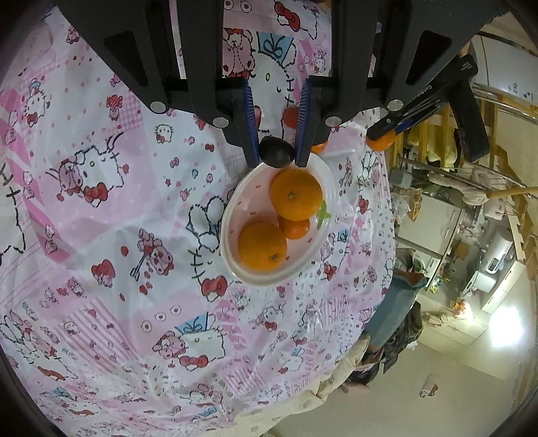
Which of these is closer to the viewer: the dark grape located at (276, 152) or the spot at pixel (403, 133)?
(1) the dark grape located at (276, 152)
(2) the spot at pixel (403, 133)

1

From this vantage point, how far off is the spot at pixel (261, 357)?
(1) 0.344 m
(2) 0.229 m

1

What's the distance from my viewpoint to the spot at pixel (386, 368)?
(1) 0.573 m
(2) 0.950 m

2

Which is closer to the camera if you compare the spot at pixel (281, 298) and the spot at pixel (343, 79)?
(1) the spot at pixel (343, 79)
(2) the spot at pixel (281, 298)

1

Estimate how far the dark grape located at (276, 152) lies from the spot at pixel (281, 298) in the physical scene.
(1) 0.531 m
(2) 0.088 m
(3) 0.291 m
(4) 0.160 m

3

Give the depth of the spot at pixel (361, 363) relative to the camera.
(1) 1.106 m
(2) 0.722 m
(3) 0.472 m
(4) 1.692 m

2

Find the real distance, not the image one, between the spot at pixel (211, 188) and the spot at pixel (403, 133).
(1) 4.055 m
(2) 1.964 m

2

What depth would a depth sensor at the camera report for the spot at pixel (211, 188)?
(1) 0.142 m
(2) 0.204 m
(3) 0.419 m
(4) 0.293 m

2

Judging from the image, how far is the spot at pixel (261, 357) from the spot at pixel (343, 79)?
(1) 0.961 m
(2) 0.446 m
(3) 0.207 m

2

